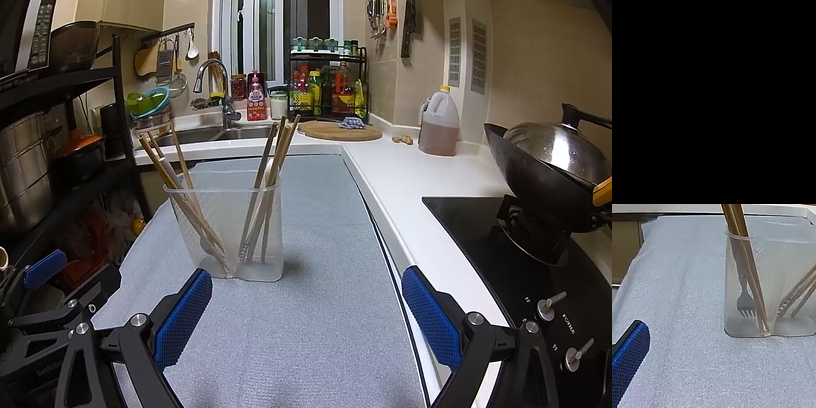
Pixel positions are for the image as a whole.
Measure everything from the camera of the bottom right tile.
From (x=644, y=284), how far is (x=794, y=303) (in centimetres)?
27.2

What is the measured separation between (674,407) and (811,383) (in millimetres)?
164

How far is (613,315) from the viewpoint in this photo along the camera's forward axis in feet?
1.196

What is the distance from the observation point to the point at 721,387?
0.268 meters

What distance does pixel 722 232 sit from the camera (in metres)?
0.624

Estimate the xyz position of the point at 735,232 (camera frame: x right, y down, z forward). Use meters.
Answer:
(0.022, -0.077, 0.238)

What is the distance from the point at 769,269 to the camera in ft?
0.870

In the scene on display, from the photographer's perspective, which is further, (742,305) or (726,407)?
(742,305)

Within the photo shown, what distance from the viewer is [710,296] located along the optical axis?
0.404m

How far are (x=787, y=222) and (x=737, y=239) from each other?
524 millimetres

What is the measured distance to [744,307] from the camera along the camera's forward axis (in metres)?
0.306

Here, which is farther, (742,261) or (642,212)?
(642,212)

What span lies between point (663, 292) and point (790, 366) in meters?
0.243

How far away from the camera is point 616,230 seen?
759 mm

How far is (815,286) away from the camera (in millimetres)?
284

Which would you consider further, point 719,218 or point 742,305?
point 719,218

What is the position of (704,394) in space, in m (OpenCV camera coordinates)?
(-0.013, 0.103, 0.260)

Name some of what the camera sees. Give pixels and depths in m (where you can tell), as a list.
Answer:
- fork (745,300): 0.299 m
- grey mat (706,388): 0.267 m
- clear plastic two-compartment utensil holder (784,290)
